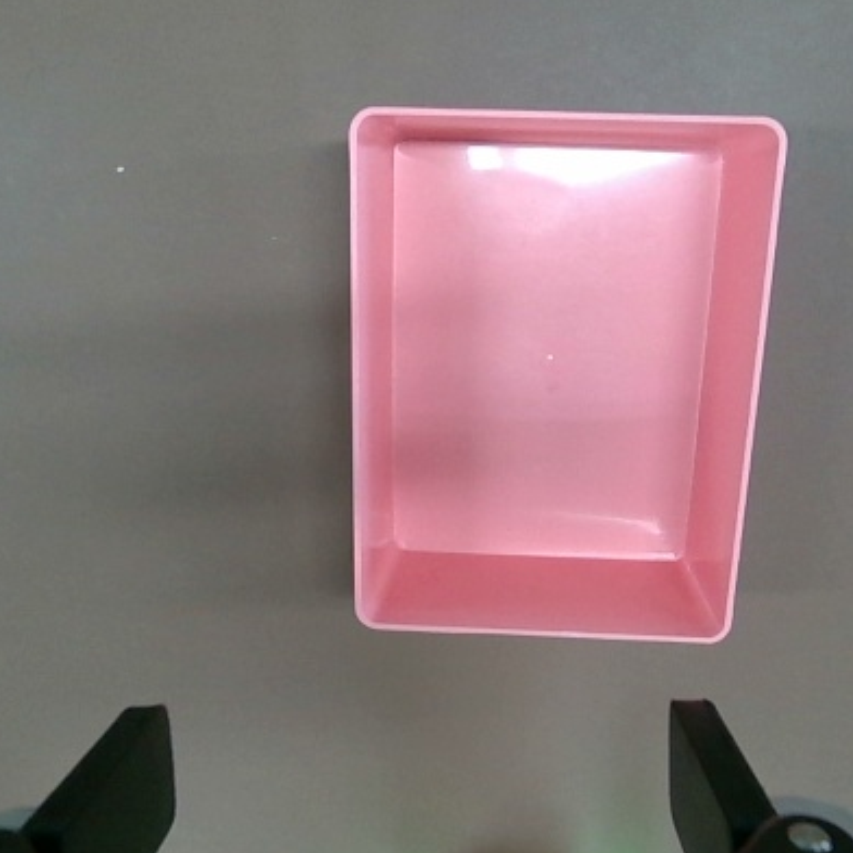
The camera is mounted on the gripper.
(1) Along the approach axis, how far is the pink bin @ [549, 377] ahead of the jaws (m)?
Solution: around 0.442 metres
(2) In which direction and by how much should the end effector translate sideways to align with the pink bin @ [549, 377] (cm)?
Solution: 6.6 centimetres right
